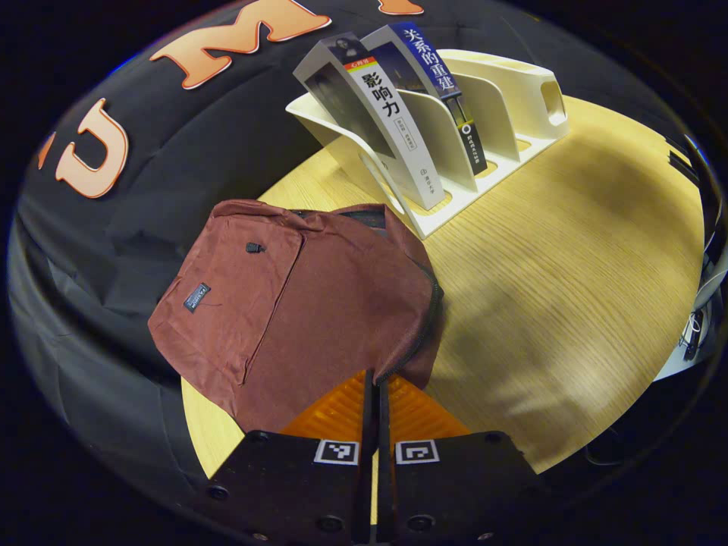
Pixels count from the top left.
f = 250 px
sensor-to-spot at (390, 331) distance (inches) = 7.0
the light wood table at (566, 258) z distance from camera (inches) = 6.2
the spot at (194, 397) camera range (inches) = 11.7
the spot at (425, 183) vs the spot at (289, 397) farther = spot at (425, 183)
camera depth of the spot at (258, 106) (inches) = 15.6
